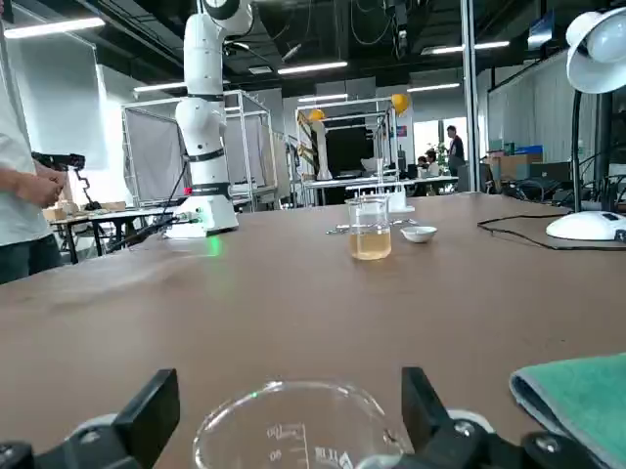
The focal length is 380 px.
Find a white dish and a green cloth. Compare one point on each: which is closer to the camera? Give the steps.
White dish: pixel (414, 234), depth ≈ 72.2 cm
Green cloth: pixel (574, 396), depth ≈ 21.4 cm
Comparison: 21.4 < 72.2
Closer to the camera: green cloth
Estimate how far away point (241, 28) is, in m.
1.118
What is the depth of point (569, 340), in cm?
30.2
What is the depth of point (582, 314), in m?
0.350
